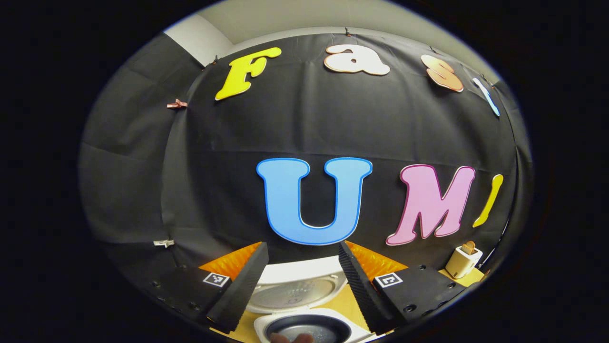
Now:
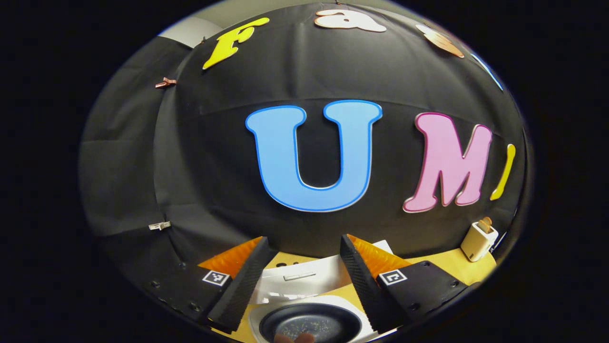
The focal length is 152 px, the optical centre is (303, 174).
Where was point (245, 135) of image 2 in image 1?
[255, 178]
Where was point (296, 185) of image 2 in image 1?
[297, 224]
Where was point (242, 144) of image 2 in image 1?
[252, 185]
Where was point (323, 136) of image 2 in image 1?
[323, 185]
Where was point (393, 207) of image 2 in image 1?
[377, 241]
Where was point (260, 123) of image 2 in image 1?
[270, 171]
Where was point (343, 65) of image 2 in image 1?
[345, 122]
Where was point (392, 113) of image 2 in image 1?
[381, 165]
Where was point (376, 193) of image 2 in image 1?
[363, 231]
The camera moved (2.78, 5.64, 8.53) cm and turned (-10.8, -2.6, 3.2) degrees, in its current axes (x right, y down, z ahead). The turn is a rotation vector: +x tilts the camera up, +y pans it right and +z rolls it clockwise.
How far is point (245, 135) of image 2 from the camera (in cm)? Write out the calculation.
Same point in image 1: (255, 178)
Lens distortion: too large to triangulate
Depth ~ 39.8 cm
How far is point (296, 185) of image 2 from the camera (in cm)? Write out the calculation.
Same point in image 1: (297, 224)
Lens distortion: too large to triangulate
Depth ~ 39.6 cm
